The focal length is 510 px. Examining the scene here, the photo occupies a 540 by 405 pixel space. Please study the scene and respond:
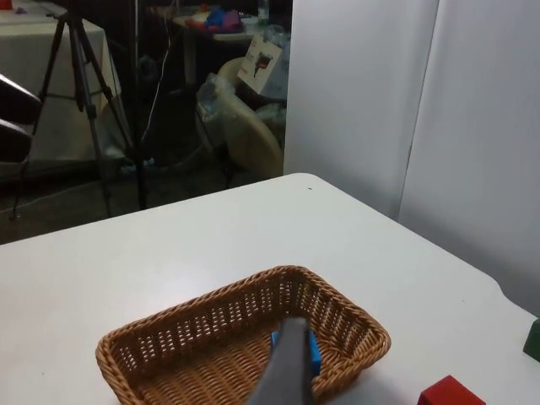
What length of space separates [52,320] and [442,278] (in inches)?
22.77

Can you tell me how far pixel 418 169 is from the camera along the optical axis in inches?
38.02

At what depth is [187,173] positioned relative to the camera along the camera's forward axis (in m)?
2.911

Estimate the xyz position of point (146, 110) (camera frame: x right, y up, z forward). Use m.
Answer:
(-0.680, 0.595, 2.860)

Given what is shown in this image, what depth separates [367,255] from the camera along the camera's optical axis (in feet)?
2.852

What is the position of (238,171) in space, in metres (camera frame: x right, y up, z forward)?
(-0.156, 0.232, 2.599)

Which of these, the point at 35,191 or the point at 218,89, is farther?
the point at 35,191

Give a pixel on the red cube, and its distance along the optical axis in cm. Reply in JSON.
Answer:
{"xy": [451, 393], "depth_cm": 54.6}

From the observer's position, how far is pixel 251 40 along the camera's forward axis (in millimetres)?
2354

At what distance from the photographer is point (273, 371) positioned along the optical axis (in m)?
0.090

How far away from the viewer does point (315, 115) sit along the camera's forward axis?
3.902 ft

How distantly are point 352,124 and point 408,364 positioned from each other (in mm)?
583

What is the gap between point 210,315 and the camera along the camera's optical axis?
2.106 feet

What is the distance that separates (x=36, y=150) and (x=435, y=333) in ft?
7.195

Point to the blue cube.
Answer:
(313, 352)

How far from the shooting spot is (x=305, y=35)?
1.138 metres

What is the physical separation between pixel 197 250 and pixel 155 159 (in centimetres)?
224.0

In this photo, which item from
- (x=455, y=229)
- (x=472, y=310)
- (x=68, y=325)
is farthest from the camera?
(x=455, y=229)

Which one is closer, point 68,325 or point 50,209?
point 68,325
